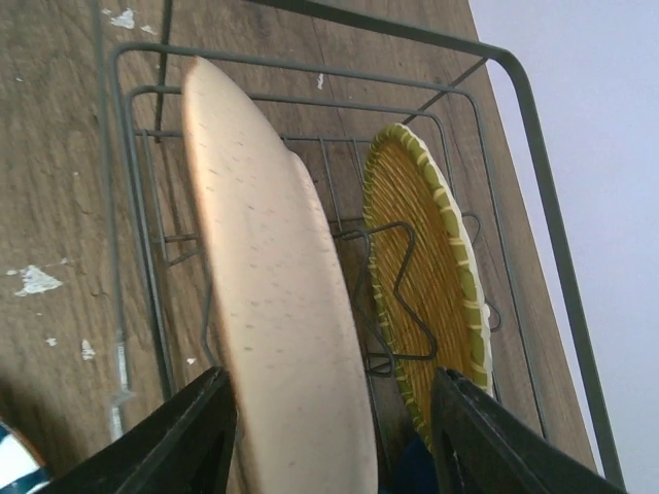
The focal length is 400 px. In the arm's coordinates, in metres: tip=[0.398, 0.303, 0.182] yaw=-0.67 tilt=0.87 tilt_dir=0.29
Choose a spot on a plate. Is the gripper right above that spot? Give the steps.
Plate: pixel (291, 357)
Spot straight below the gripper: (334, 391)
Offset right in the image: about -0.017 m
Offset up in the image: about 0.008 m
Image right, in the arm's axes = (cos(yaw), sin(yaw)) = (cos(-0.67), sin(-0.67)) = (0.784, -0.621)
Image up, in the arm's axes = (-sin(yaw), cos(yaw)) = (0.621, 0.784)
Move = offset right * image right + offset up * image up = -0.017 * (0.784, -0.621) + 0.008 * (0.621, 0.784) = (-0.008, 0.017) m
Target = tip + move = (0.398, 0.303) + (-0.008, 0.017) = (0.390, 0.320) m
Distance to move = sqrt((-0.008)^2 + 0.017^2) = 0.019 m
Lined up (within 0.02 m)? 0.019 < 0.02, so yes
